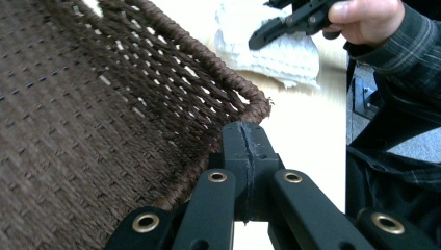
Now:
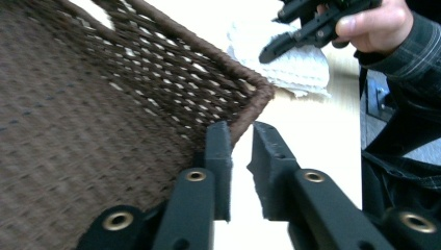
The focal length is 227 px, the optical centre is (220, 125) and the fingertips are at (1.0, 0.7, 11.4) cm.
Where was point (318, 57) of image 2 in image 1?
[309, 46]
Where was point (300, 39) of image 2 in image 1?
[291, 24]
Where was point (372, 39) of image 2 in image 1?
[364, 28]
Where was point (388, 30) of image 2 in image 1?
[380, 19]
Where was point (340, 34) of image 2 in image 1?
[333, 21]
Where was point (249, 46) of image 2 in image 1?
[238, 30]
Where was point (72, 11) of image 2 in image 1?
out of view
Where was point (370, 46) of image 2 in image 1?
[361, 36]
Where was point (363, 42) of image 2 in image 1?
[354, 32]
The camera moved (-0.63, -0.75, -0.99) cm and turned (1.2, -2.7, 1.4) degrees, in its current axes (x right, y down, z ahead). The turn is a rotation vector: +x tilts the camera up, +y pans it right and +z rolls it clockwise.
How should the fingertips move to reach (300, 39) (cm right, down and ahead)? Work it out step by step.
Same point in image 1: (291, 24)
Lens distortion: small, but there's too little parallax to triangulate reliably
Depth: about 24.2 cm
Right of the camera = (x - centre x) * depth / focal length = (300 - 220) * 24.2 / 227 = 8.5 cm
Down from the camera = (y - centre y) * depth / focal length = (39 - 125) * 24.2 / 227 = -9.2 cm
From the fingertips = (right, down, depth) - fingertips = (8.5, -9.2, 24.2) - (1.0, 0.7, 11.4) = (7.5, -9.9, 12.8) cm
Would the fingertips close on that exact spot? no
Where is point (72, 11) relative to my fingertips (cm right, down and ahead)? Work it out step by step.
Same point in image 1: out of view, so can't triangulate
Depth: about 22.8 cm
Right of the camera: about -15.1 cm
Down from the camera: about -11.5 cm
From the fingertips = (right, down, depth) - fingertips = (-15.1, -11.5, 22.8) - (1.0, 0.7, 11.4) = (-16.1, -12.2, 11.4) cm
Would the fingertips close on that exact spot? no
